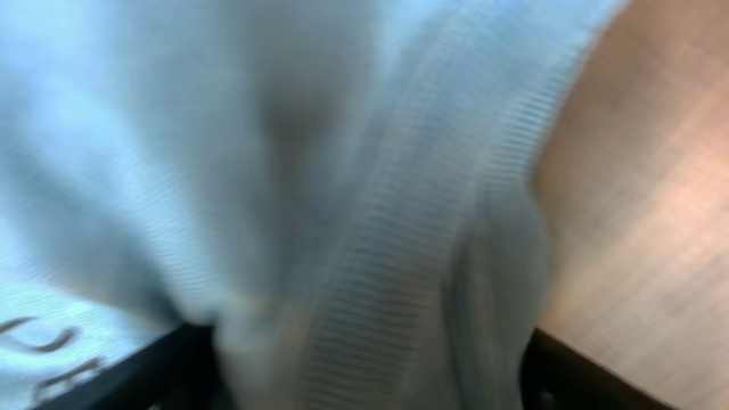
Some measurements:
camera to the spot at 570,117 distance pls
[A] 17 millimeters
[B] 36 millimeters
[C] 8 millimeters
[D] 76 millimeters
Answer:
[D]
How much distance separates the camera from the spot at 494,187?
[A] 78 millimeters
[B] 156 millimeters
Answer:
[A]
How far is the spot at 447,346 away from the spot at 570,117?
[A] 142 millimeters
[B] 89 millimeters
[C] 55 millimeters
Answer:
[C]
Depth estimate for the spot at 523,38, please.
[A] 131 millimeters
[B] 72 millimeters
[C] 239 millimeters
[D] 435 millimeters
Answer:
[B]
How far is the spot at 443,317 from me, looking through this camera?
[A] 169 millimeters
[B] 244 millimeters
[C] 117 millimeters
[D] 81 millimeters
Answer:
[D]
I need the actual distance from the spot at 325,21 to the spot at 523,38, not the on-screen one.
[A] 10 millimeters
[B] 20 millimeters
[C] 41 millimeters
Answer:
[C]
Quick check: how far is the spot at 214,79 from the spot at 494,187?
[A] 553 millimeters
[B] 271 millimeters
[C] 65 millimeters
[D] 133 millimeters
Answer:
[C]
